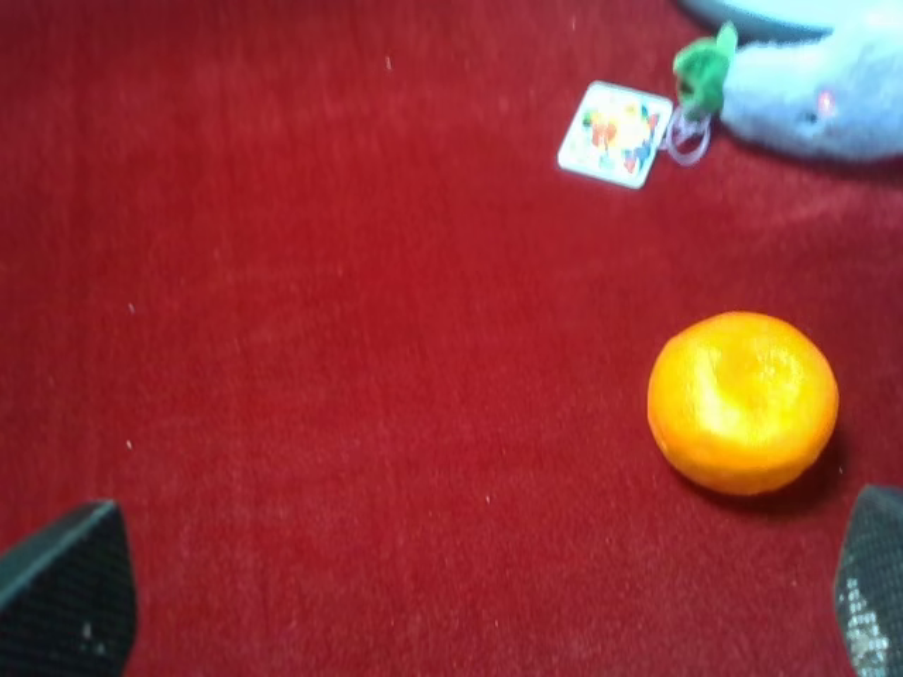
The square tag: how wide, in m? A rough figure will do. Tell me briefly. About 0.05 meters across.
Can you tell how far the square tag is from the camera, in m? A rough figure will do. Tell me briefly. The depth is 0.47 meters.
